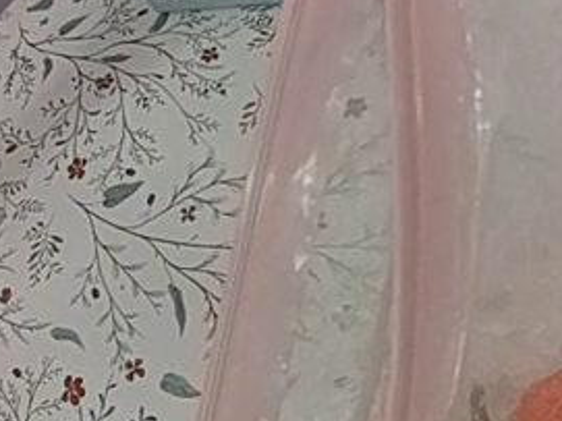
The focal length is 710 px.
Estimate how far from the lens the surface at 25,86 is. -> 57.0 centimeters.
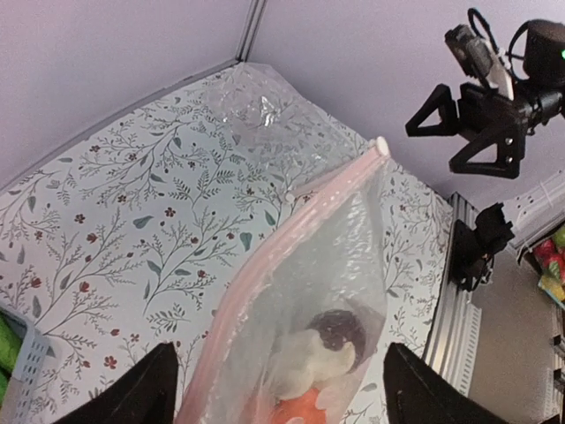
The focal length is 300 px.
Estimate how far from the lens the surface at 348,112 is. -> 78.4 centimeters.
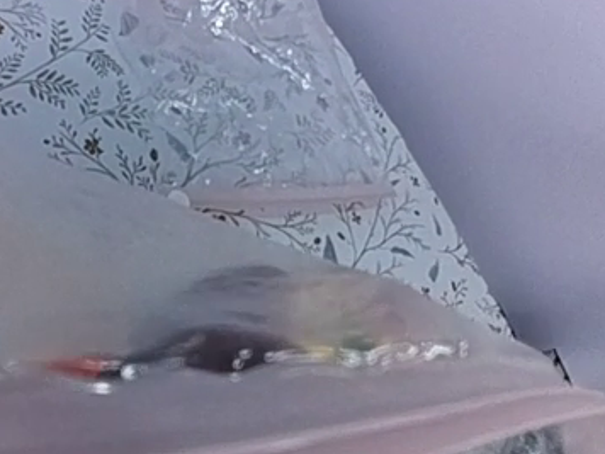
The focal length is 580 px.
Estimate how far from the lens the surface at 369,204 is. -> 54.3 centimeters.
